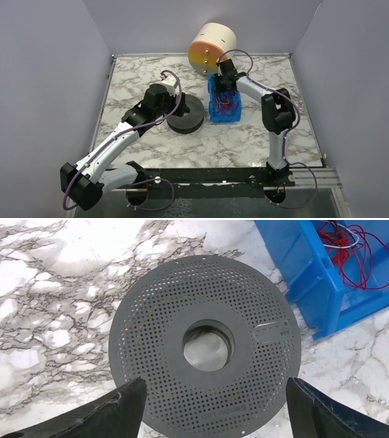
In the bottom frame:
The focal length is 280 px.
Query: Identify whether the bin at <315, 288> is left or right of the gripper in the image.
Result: The answer is right.
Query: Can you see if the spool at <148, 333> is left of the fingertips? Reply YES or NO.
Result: YES.
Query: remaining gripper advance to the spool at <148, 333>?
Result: About 11.3 centimetres.
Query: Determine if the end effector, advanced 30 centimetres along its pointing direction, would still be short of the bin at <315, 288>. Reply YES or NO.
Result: NO.
